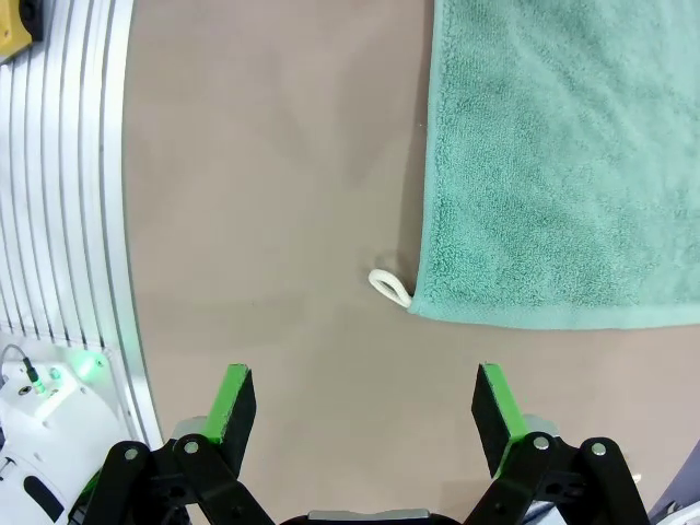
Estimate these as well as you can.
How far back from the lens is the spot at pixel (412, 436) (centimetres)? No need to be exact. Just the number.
28
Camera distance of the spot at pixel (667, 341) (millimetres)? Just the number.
257
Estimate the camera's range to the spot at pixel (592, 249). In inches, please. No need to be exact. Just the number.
9
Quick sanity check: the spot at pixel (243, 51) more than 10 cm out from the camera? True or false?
True
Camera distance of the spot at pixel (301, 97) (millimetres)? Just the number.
199
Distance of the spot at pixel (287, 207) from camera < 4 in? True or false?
False
